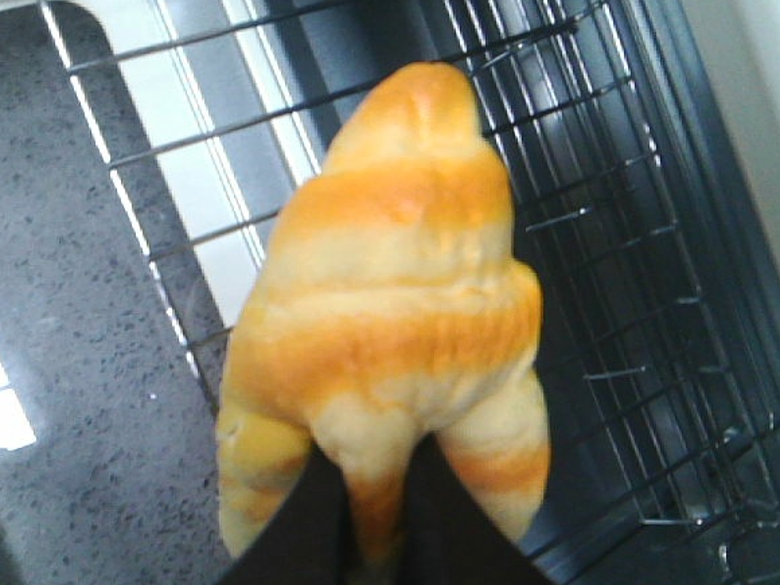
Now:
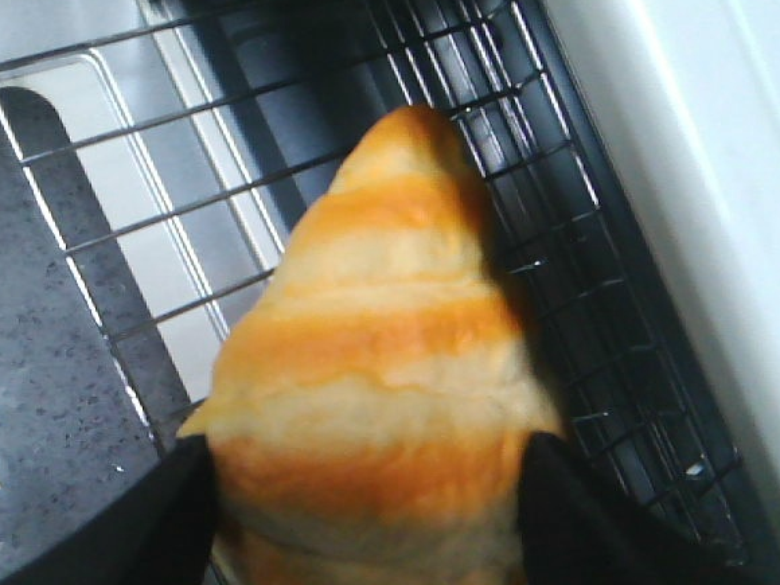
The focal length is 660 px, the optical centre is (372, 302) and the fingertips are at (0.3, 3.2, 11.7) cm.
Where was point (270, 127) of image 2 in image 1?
[313, 48]
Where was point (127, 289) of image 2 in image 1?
[165, 217]
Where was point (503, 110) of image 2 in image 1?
[556, 48]
